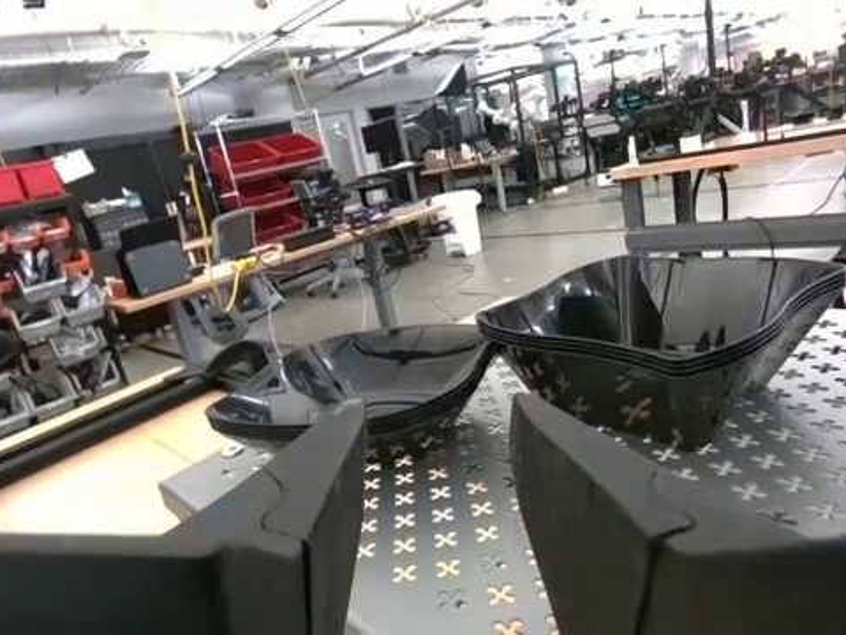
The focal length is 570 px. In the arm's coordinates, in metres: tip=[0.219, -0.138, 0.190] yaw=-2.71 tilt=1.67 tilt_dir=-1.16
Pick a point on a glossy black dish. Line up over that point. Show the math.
Glossy black dish: at (413, 369)
Where the gripper would land: (481, 620)
Gap right in the picture ≈ -0.003 m
Gap up in the picture ≈ 0.088 m
Picture right, in the arm's axes = (cos(yaw), sin(yaw)) = (cos(-2.71), sin(-2.71)) = (-0.908, -0.418)
Picture up, in the arm's axes = (-sin(yaw), cos(yaw)) = (0.418, -0.908)
Move = gap right × picture right + gap up × picture up = -0.003 × (-0.908, -0.418) + 0.088 × (0.418, -0.908) = (0.040, -0.079) m
New position = tip + move = (0.219, -0.138) + (0.040, -0.079) = (0.259, -0.217) m
Distance to move = √(0.040² + (-0.079)²) = 0.089 m
Already lined up (within 0.02 m)? 0.089 ≥ 0.02, so no
